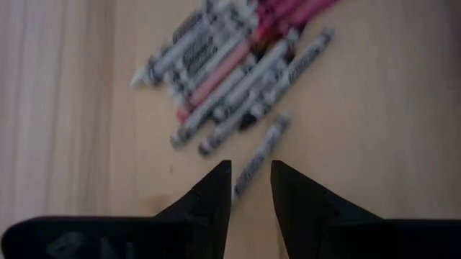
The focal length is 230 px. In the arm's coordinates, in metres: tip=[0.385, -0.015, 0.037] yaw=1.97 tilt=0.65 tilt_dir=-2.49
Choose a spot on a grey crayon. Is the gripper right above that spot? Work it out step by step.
Grey crayon: at (188, 129)
Spot straight below the gripper: (259, 178)
Offset right in the picture ≈ -0.045 m
Offset up in the picture ≈ 0.032 m
Picture right, in the arm's axes = (cos(yaw), sin(yaw)) = (cos(1.97), sin(1.97)) = (-0.389, 0.921)
Picture up, in the arm's axes = (-sin(yaw), cos(yaw)) = (-0.921, -0.389)
Move = offset right × picture right + offset up × picture up = -0.045 × (-0.389, 0.921) + 0.032 × (-0.921, -0.389) = (-0.012, -0.054) m
Goal = tip + move = (0.385, -0.015) + (-0.012, -0.054) = (0.373, -0.069) m
Length of the move = √((-0.012)² + (-0.054)²) = 0.055 m
Lined up (within 0.02 m)? 0.055 ≥ 0.02, so no
